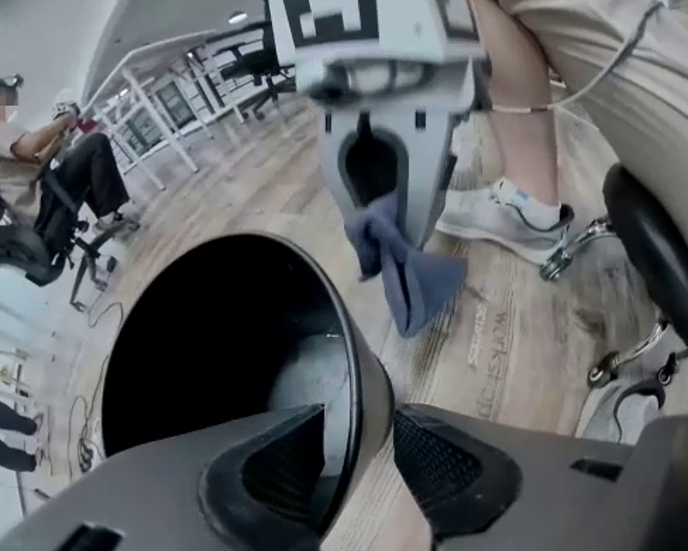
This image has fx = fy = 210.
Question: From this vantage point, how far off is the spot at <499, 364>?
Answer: Roughly 26.0 centimeters

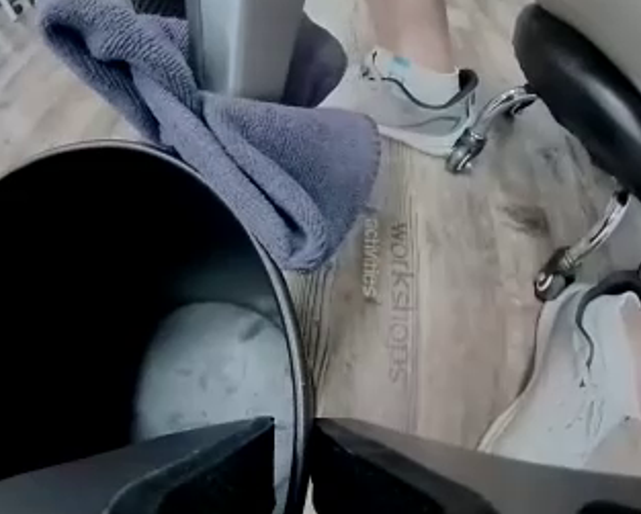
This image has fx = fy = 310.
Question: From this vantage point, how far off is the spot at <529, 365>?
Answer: Roughly 31.7 centimeters

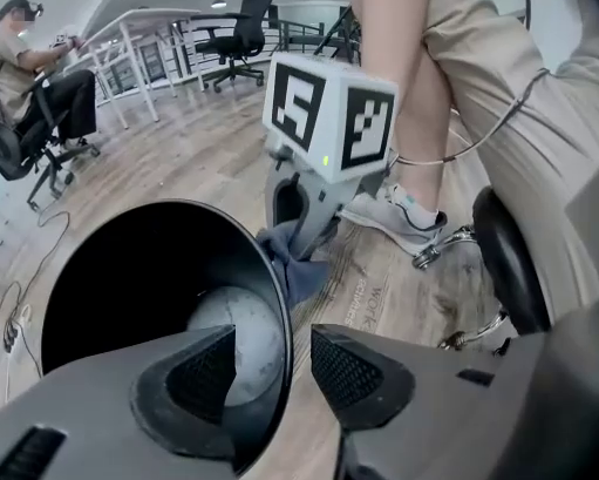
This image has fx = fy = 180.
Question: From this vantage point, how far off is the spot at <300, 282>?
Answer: Roughly 20.6 centimeters

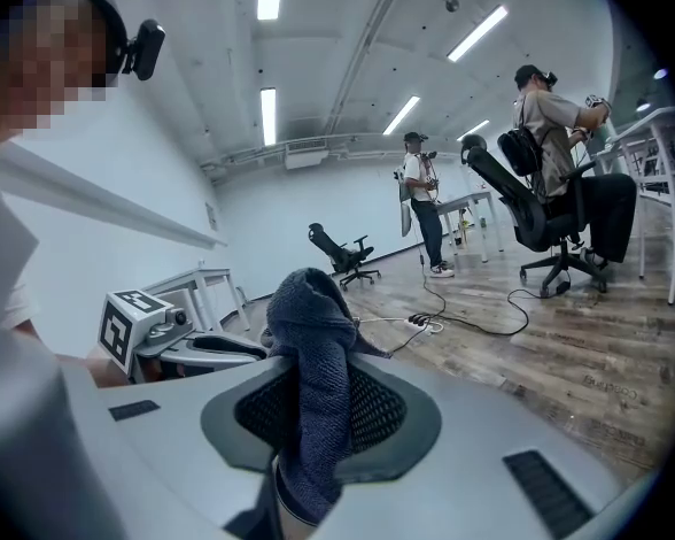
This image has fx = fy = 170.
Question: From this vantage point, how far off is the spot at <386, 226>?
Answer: Roughly 410.4 centimeters

